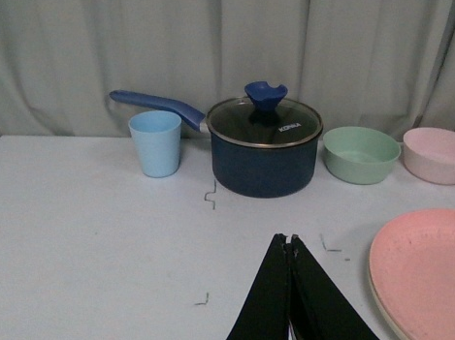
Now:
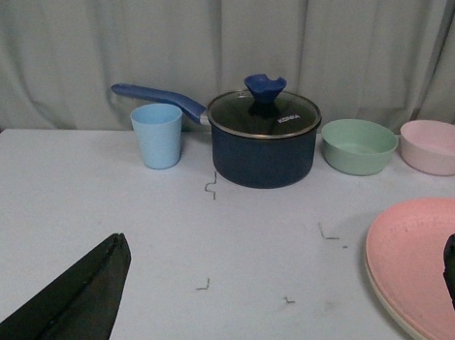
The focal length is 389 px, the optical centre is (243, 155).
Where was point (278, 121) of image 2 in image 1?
[279, 130]
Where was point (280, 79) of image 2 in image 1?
[281, 87]
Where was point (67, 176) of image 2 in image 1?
[64, 185]
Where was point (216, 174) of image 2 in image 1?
[216, 183]
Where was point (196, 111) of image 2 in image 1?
[195, 119]
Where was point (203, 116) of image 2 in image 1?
[202, 124]
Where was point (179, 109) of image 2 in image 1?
[179, 117]
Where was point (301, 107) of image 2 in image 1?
[302, 114]
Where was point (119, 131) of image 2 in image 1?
[118, 138]
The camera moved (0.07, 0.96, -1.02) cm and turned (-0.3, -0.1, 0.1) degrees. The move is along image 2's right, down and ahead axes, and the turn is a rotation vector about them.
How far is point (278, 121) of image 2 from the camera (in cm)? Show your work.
Same point in image 1: (279, 130)
Lens distortion: small
With the camera's turn undone = (279, 130) rotated by (0.3, 0.1, -0.1) degrees = (280, 128)
Disparity in y = 128 - 121 = 7 px, too small to triangulate
Depth ≈ 53.9 cm
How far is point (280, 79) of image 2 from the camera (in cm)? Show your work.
Same point in image 1: (281, 87)
Lens distortion: small
With the camera's turn undone = (281, 87) rotated by (0.3, 0.1, -0.1) degrees = (282, 85)
Disparity in y = 85 - 79 = 6 px, too small to triangulate
Depth ≈ 56.6 cm
